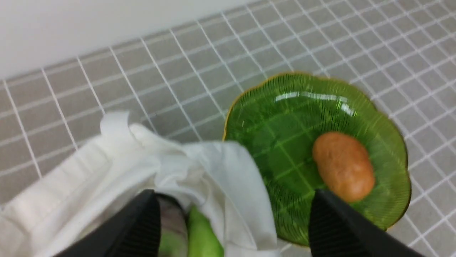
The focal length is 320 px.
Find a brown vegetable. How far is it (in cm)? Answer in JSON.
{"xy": [339, 152], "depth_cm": 39.3}
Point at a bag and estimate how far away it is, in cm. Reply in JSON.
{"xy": [159, 171], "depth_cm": 21.5}
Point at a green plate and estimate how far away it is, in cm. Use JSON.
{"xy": [303, 105], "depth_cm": 46.9}
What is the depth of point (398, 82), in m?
0.55
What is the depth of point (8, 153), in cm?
37.7
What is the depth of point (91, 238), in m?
0.08
